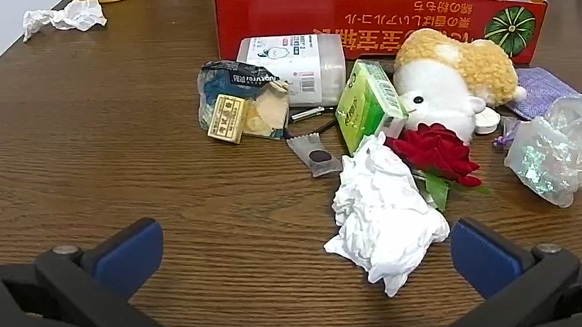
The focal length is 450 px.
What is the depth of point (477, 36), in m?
0.425
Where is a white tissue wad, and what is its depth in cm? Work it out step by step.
Location: (389, 225)
Endpoints: (342, 255), (412, 178)
Size in the image = sqrt((412 - 342)^2 + (255 - 178)^2) = 104 px
Actual size ≈ 5.8 cm
Distance = focal length * actual size / size in the image = 450 * 5.8 / 104 = 25.1 cm
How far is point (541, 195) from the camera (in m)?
0.252
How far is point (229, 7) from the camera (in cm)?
39.5
